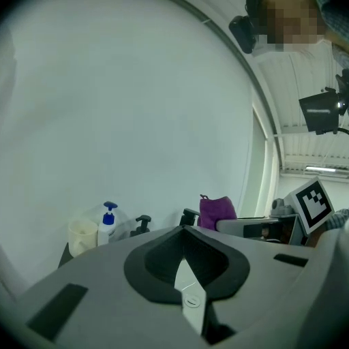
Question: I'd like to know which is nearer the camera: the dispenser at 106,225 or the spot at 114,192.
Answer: The dispenser at 106,225

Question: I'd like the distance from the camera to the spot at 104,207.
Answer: 29.6 centimeters

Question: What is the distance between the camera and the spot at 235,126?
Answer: 70.7 centimeters

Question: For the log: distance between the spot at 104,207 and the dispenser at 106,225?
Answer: 6.7 centimeters

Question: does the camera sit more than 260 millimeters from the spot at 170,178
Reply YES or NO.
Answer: YES

